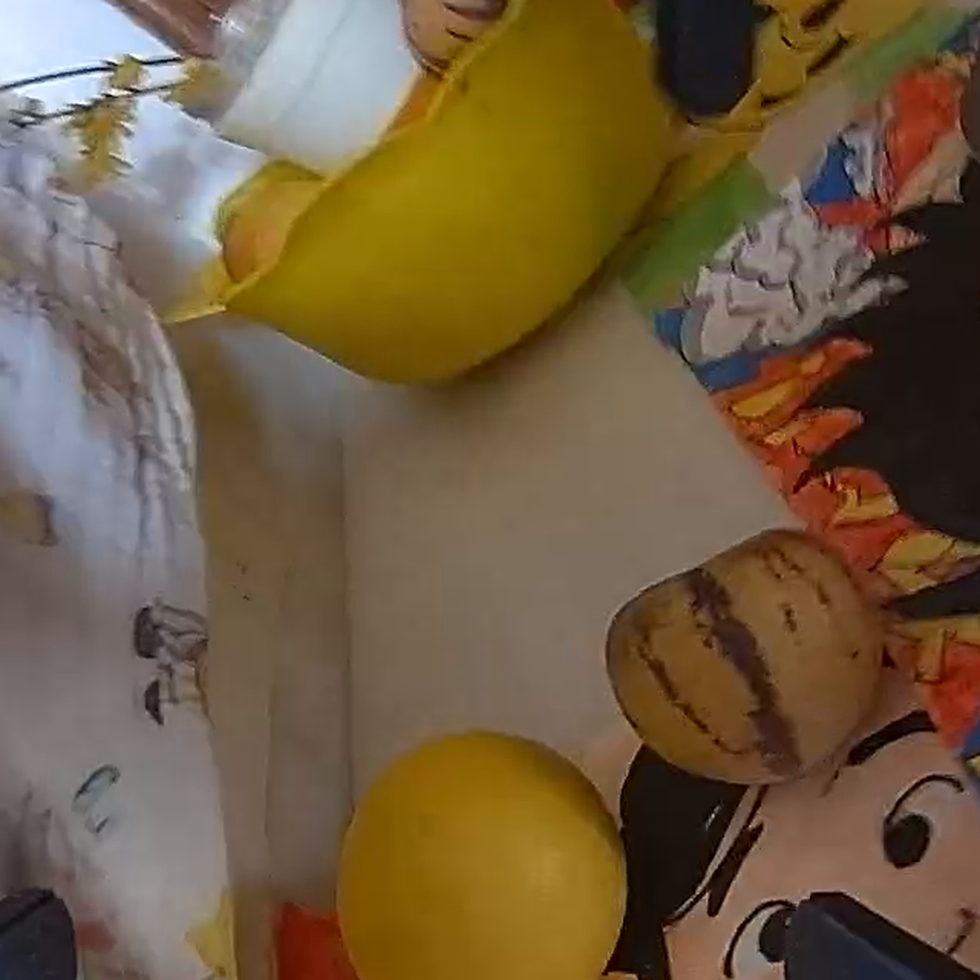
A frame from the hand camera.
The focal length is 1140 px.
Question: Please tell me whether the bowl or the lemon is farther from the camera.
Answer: The bowl

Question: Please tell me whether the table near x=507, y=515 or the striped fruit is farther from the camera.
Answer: The table

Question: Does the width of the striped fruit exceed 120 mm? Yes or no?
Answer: No

